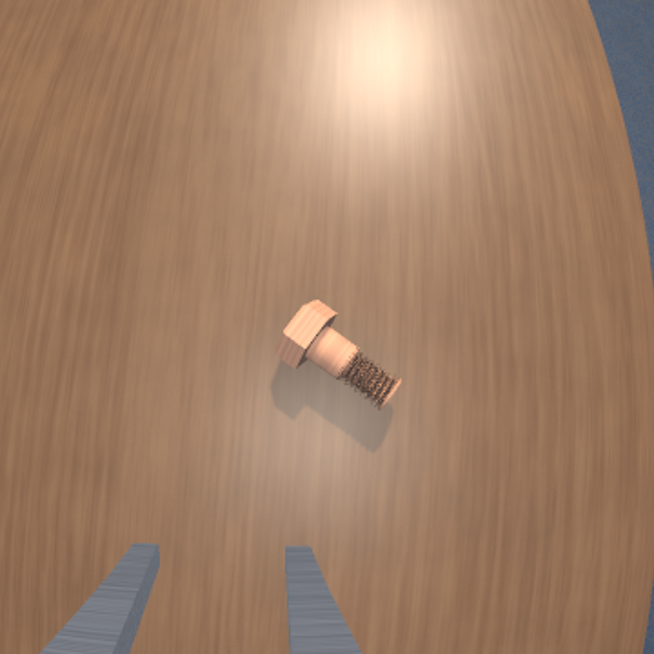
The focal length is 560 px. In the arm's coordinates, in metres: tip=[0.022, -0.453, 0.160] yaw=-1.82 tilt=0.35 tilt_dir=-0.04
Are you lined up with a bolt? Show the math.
Bolt: at (333, 353)
Going straight down, the gripper lands at: (277, 497)
Offset right in the picture: about 0.030 m
Offset up in the picture: about 0.070 m
Picture right, in the arm's axes = (cos(yaw), sin(yaw)) = (cos(-1.82), sin(-1.82)) = (-0.247, -0.969)
Picture up, in the arm's axes = (-sin(yaw), cos(yaw)) = (0.969, -0.247)
Move = offset right * picture right + offset up * picture up = 0.030 * (-0.247, -0.969) + 0.070 * (0.969, -0.247) = (0.060, -0.046) m
Target = tip + move = (0.022, -0.453) + (0.060, -0.046) = (0.082, -0.499) m
Distance to move = sqrt(0.060^2 + (-0.046)^2) = 0.076 m
Lined up (within 0.02 m)? 0.076 >= 0.02, so no
